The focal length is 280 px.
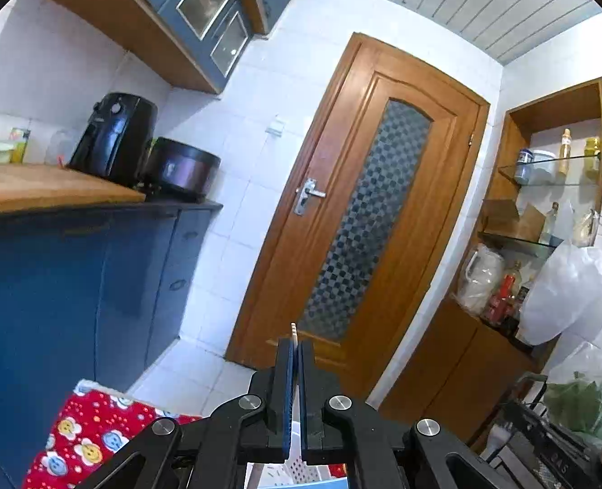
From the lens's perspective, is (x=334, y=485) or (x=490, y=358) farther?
(x=490, y=358)

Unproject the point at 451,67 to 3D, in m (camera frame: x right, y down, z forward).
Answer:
(0.849, -1.044, 1.195)

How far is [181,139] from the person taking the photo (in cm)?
128.2

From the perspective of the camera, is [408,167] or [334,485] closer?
[334,485]

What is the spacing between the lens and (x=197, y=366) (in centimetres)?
125.4

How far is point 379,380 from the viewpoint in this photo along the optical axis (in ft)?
4.665

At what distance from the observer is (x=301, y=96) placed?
125.4 centimetres

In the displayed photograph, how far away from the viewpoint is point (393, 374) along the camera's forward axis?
1.369 m

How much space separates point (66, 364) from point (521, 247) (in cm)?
157.5

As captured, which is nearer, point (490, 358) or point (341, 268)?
point (490, 358)

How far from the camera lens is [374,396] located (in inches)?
55.69

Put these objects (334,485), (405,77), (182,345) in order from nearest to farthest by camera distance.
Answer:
(334,485)
(405,77)
(182,345)

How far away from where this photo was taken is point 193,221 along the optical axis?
1101 millimetres

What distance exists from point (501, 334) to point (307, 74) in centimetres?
145.7

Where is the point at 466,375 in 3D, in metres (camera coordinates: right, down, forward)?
(0.627, 0.472, 0.831)

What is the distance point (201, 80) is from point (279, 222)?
785 mm

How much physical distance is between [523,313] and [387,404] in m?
0.969

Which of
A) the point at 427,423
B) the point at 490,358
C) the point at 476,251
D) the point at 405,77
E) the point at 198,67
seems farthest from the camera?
the point at 405,77

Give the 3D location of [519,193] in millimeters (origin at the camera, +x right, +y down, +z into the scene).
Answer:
(1139, -305, 1124)

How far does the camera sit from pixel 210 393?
111.1cm

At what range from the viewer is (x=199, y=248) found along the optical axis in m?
1.296

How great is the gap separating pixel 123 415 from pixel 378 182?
1.306m

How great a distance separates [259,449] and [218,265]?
1370 mm
